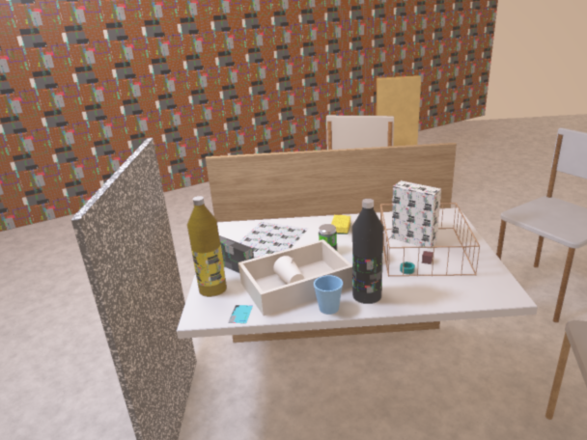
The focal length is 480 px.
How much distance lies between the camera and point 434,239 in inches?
65.77

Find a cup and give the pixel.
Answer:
(328, 297)

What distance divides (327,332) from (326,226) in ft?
2.994

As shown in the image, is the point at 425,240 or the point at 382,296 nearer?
the point at 382,296

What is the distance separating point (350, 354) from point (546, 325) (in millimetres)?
1009

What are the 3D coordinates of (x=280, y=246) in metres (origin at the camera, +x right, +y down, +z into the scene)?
(-0.047, 0.097, 1.741)

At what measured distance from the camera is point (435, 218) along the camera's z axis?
1.629 meters

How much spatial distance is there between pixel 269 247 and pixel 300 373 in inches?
29.30

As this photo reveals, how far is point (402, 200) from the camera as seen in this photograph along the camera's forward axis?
165.2 cm

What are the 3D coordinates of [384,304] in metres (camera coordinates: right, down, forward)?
(0.267, 0.247, 1.382)

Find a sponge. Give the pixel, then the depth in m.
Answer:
(342,224), 1.802 m

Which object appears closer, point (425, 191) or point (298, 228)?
point (425, 191)

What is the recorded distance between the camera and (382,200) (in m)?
2.068

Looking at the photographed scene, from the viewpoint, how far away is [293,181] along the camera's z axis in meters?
2.027

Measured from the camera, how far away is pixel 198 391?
2114mm

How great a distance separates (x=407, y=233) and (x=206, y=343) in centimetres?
124.4

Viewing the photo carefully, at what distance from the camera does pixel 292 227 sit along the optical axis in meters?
1.879

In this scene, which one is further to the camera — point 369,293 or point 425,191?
point 425,191

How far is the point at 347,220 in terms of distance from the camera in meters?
1.829
